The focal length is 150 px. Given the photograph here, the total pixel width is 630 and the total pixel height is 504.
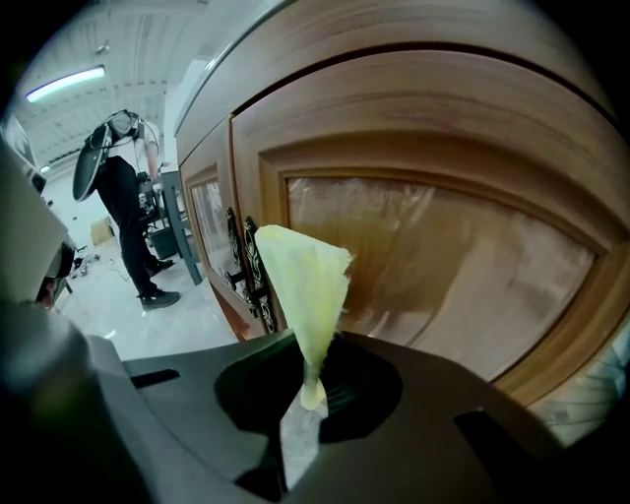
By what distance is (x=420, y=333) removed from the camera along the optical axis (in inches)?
2.64

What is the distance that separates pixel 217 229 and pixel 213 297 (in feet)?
2.76

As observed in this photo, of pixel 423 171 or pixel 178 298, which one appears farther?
pixel 178 298

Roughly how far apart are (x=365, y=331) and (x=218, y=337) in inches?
30.34

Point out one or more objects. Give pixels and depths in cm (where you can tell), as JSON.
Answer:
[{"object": "dark metal handles", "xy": [256, 274], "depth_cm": 13.1}, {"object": "cabinet doors", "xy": [433, 255], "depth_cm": 5.2}, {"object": "yellow cloth", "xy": [300, 285]}]

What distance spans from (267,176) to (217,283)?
30.8 cm

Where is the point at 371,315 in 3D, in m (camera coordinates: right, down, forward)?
(0.035, 0.038, 0.085)

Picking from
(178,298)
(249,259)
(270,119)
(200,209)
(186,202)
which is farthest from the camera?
(178,298)

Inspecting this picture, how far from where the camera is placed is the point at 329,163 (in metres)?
0.06

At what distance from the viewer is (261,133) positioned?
0.07 metres

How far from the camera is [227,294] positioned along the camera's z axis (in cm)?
26.2

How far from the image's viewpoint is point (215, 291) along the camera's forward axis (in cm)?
37.9

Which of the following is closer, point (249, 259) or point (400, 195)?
point (400, 195)

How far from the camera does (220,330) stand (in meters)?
0.61

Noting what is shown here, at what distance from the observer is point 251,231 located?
11.0 centimetres

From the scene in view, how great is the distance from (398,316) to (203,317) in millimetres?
937

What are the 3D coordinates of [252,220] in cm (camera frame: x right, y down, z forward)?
(-4.8, -2.6, 10.9)

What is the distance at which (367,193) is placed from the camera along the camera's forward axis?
0.06 m
